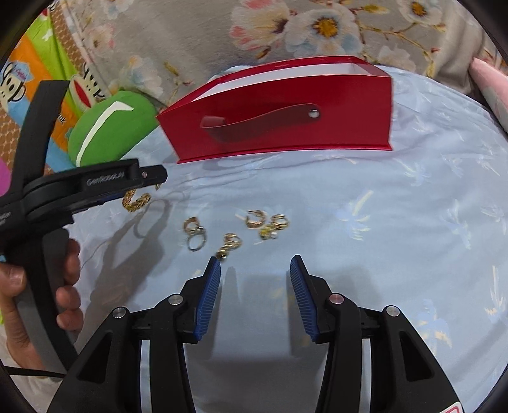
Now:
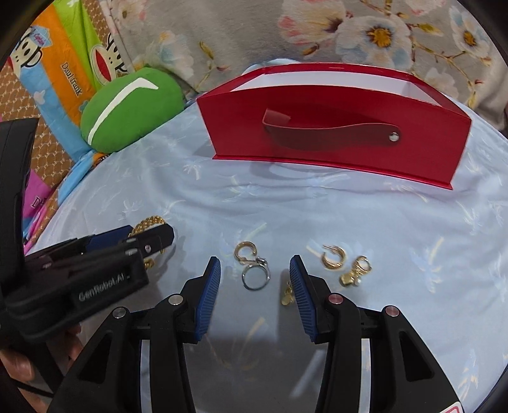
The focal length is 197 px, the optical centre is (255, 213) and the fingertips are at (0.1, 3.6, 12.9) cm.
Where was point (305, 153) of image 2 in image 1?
[243, 145]
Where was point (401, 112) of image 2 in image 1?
[318, 90]
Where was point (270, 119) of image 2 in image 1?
[207, 123]
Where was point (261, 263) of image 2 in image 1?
[201, 230]
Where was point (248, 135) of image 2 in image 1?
[199, 138]
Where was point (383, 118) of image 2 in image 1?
[304, 100]
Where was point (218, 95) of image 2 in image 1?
[173, 110]
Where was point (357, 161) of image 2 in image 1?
[289, 143]
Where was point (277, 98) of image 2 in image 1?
[218, 104]
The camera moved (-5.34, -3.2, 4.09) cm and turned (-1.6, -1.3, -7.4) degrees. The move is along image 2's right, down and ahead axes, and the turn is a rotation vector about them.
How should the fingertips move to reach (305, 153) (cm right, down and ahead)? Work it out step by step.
Same point in image 1: (243, 145)
Lens distortion: small
Corrected for the turn = (243, 145) rotated by (1.6, 1.3, 7.4) degrees = (257, 138)
Disparity in x = 257 - 305 = -48 px
Pixels from centre = 257 - 255 = 2 px
Depth = (focal length × move right - pixels from centre × move ahead) / disparity = (197 × (-5.34) - 2 × 4.09) / (-48) = (-1051.98 - 8.18) / (-48) = -1060.16 / (-48) = 22.1 cm
Right of the camera ≈ 5.9 cm
Down from the camera ≈ -7.1 cm
From the fingertips = (right, down, depth) - fingertips = (5.9, -7.1, 22.1) - (0.1, 3.6, 12.9) = (5.8, -10.7, 9.2) cm
Between the fingers? no
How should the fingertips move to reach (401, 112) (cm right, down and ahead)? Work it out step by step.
Same point in image 1: (318, 90)
Lens distortion: too large to triangulate
Estimated depth ≈ 12.7 cm
Right of the camera ≈ 13.5 cm
Down from the camera ≈ -9.4 cm
From the fingertips = (right, down, depth) - fingertips = (13.5, -9.4, 12.7) - (0.1, 3.6, 12.9) = (13.4, -13.0, -0.2) cm
Between the fingers? no
